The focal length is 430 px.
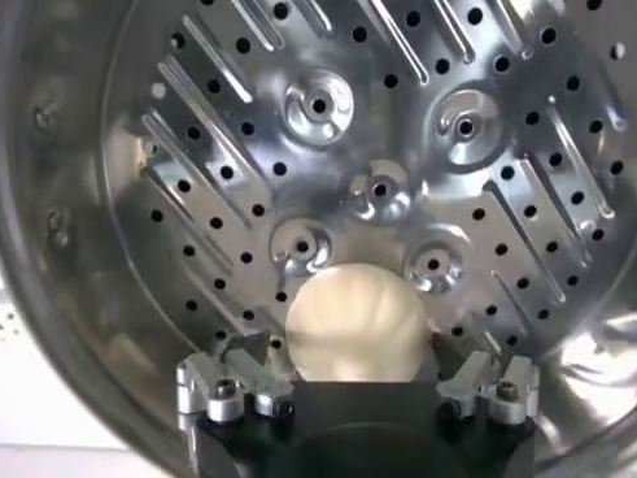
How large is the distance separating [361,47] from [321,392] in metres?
0.153

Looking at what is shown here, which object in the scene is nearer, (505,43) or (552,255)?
(505,43)

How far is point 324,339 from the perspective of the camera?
8.98 inches

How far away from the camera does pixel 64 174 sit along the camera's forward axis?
188 millimetres

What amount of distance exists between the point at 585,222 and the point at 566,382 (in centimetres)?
8.7

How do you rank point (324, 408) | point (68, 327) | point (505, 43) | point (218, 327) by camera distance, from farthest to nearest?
1. point (218, 327)
2. point (505, 43)
3. point (68, 327)
4. point (324, 408)

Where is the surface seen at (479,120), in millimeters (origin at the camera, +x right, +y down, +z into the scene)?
(80, -59, 208)

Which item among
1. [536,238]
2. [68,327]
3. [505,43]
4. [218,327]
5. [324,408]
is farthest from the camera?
[218,327]

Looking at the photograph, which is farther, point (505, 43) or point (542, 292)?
point (542, 292)

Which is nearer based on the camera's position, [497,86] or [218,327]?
[497,86]

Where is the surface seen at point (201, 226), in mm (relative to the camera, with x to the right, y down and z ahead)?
(-63, -7, 232)

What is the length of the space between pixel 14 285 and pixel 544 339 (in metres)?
0.263

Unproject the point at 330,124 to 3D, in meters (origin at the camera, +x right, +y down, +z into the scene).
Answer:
(0.006, -0.057, 0.210)

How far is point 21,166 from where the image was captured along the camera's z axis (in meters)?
0.159

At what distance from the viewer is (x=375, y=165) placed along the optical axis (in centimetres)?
21.6

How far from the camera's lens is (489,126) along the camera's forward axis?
0.209 m

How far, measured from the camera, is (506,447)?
13.2 centimetres

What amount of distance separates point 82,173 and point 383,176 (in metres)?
0.144

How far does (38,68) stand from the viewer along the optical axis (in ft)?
0.515

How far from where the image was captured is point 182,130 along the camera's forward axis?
214 millimetres

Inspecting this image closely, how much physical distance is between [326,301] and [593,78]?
0.566 ft

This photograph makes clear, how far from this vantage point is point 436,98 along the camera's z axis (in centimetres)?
20.5

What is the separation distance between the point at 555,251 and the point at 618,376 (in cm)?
6.8
